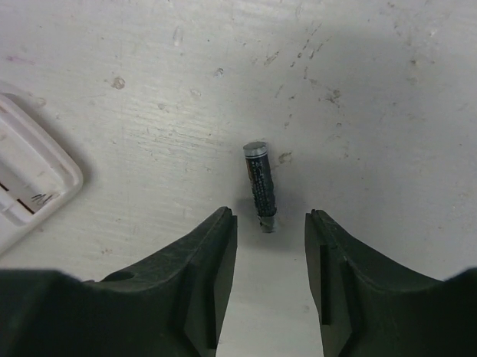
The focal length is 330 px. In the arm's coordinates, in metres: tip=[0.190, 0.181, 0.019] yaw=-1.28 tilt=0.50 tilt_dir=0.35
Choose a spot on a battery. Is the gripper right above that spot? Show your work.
Battery: at (255, 150)
Going straight down, the gripper lands at: (270, 208)
Offset right in the image ≈ -0.007 m
Offset up in the image ≈ 0.027 m
Image right, in the arm's axes = (cos(yaw), sin(yaw)) = (cos(-1.28), sin(-1.28)) = (0.287, -0.958)
Image up, in the arm's axes = (-sin(yaw), cos(yaw)) = (0.958, 0.287)
Move = offset right × image right + offset up × image up = -0.007 × (0.287, -0.958) + 0.027 × (0.958, 0.287) = (0.024, 0.014) m
Goal = tip + move = (0.190, 0.181) + (0.024, 0.014) = (0.214, 0.195) m
Distance to move = √(0.024² + 0.014²) = 0.028 m
Lined up (within 0.02 m)? 0.028 ≥ 0.02, so no
